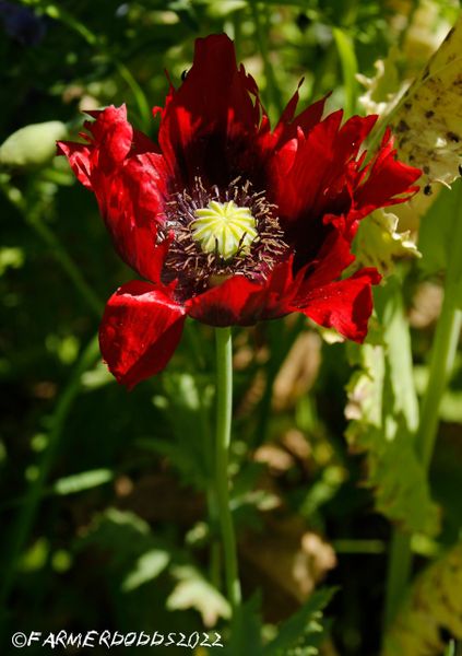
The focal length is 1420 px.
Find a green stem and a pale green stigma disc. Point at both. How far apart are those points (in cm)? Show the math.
Green stem: at (224, 461), depth ≈ 37.2 cm
Pale green stigma disc: at (224, 229), depth ≈ 37.3 cm
Gap across the image ≈ 6.1 cm
Depth gap = 37.3 − 37.2 = 0.1 cm
Distance = √(gap across the image² + depth gap²) = √(6.1² + 0.1²) = 6.1 cm
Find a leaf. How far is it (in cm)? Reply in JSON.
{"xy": [390, 421], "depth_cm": 44.1}
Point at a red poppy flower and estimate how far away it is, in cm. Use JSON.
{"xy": [229, 212], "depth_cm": 37.6}
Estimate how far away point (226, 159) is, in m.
0.388
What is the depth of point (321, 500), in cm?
53.1
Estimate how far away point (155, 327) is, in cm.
33.1
